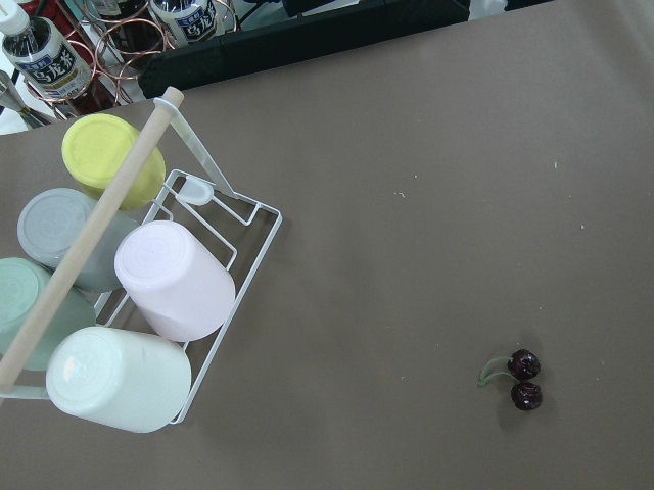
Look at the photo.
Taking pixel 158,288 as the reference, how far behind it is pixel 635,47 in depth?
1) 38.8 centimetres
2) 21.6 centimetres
2

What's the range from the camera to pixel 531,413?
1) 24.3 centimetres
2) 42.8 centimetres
2

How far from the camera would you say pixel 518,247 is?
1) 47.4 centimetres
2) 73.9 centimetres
1

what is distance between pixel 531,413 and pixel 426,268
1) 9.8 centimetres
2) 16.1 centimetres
2

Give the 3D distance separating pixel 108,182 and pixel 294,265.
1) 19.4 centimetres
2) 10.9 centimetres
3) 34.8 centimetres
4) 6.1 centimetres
1

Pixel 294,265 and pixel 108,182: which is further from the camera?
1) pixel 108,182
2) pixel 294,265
2

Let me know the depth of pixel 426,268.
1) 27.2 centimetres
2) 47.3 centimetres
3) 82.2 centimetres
2

